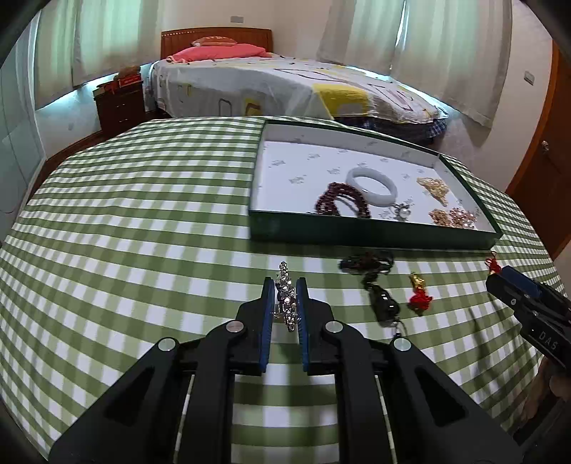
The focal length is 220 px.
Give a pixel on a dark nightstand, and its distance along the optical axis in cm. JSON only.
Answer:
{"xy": [119, 104], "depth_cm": 121.0}

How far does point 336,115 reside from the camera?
1.669ft

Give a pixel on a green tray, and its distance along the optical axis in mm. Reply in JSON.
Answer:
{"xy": [375, 234], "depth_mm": 180}

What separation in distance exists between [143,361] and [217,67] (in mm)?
947

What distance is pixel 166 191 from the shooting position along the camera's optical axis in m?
0.22

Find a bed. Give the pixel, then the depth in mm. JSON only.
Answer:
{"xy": [285, 85], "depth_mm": 477}

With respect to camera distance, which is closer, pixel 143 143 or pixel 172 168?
pixel 172 168

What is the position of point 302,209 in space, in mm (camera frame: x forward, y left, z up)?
(218, -16, 21)

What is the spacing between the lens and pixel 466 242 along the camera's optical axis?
0.642 feet

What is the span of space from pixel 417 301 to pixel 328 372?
0.12 meters

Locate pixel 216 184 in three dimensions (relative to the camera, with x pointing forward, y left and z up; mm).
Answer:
(236, 78, 52)

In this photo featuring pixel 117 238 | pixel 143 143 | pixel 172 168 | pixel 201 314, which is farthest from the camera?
pixel 143 143

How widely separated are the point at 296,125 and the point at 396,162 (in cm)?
18.0

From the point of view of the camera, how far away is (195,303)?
14.1 cm

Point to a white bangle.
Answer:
[371, 183]

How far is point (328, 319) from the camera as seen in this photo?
83 mm

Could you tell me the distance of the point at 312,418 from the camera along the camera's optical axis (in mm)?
95

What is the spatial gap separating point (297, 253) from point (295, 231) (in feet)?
0.06

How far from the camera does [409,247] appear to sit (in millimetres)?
198

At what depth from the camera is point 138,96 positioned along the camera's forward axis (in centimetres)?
129.6

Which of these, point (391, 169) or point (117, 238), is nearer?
point (117, 238)
